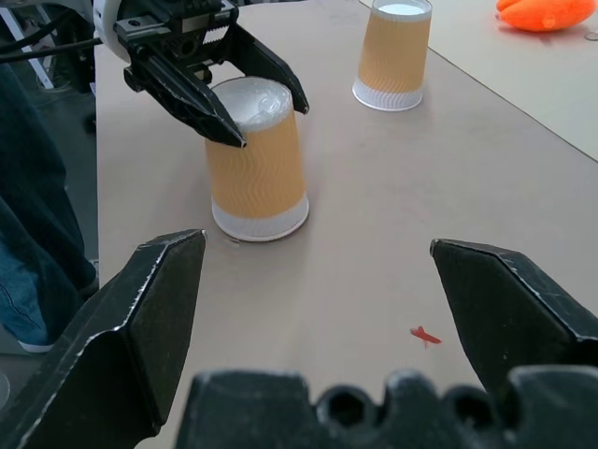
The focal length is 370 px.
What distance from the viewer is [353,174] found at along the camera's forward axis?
0.31 metres

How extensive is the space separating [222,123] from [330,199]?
0.425 ft

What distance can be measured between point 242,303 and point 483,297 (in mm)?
174

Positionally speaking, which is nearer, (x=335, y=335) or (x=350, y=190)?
(x=335, y=335)

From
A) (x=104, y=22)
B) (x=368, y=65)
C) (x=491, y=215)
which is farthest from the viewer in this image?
(x=368, y=65)

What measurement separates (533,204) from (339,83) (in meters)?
0.24

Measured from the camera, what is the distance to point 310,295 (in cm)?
23.5

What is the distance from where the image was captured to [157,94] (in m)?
0.20

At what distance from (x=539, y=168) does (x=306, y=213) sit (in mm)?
208

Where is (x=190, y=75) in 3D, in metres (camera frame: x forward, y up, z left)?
(0.192, 0.078, 0.054)

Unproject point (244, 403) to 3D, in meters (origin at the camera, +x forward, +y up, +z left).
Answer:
(0.048, -0.023, 0.006)

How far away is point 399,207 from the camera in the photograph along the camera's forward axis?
0.28m

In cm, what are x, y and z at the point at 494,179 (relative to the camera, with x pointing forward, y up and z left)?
(30.4, 3.7, -16.7)

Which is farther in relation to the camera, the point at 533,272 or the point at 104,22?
the point at 104,22

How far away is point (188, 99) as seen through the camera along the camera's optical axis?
18.5 centimetres

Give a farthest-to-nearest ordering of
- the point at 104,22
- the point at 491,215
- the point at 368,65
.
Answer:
1. the point at 368,65
2. the point at 491,215
3. the point at 104,22

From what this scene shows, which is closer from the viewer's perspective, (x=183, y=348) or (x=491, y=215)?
(x=183, y=348)

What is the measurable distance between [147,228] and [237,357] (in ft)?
0.42

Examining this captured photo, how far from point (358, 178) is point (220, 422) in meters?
0.28

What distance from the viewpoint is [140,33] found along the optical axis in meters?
0.19

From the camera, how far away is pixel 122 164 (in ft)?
1.08

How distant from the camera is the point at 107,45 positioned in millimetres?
214

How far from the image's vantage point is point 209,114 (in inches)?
7.20
